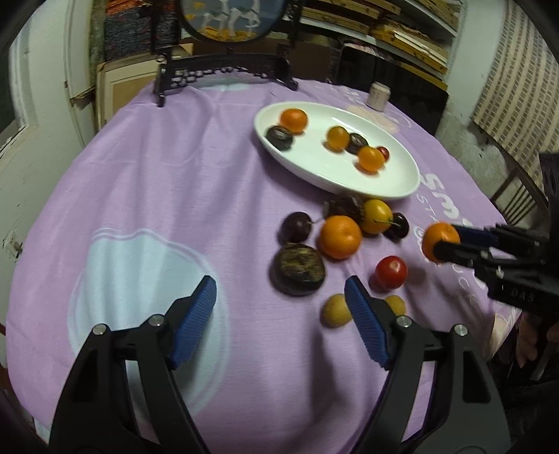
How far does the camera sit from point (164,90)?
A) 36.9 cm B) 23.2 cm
A
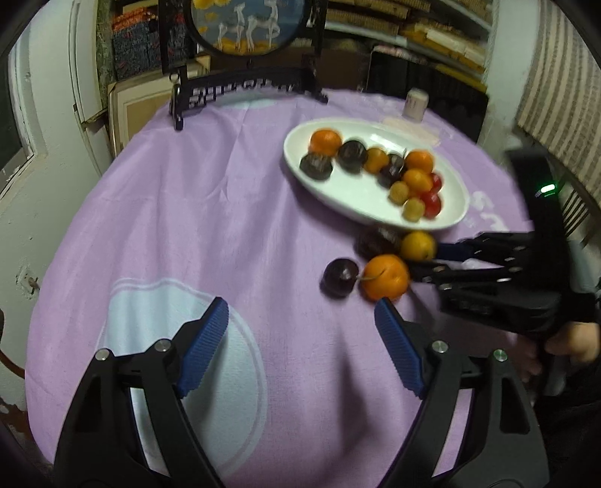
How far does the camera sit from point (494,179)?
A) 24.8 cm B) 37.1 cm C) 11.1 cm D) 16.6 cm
B
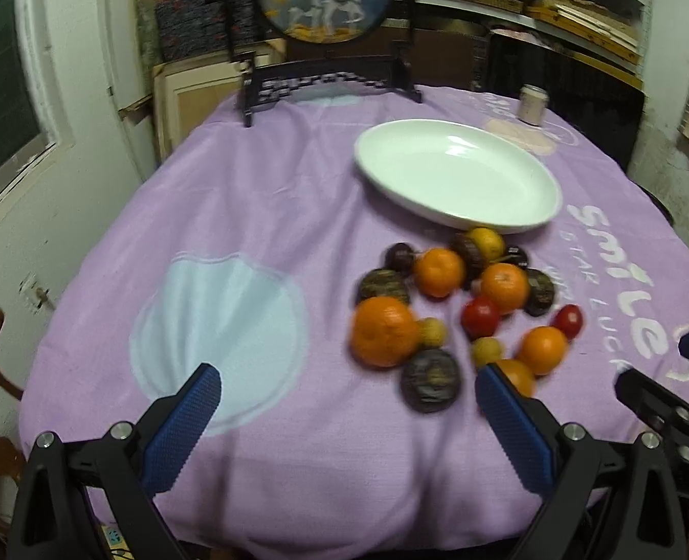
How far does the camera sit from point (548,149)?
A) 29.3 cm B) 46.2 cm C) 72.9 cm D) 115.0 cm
B
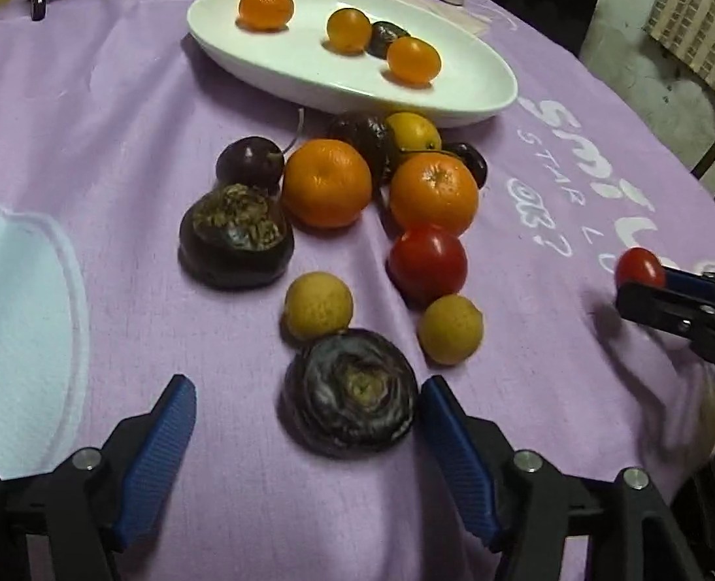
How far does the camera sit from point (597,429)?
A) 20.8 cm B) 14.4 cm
B
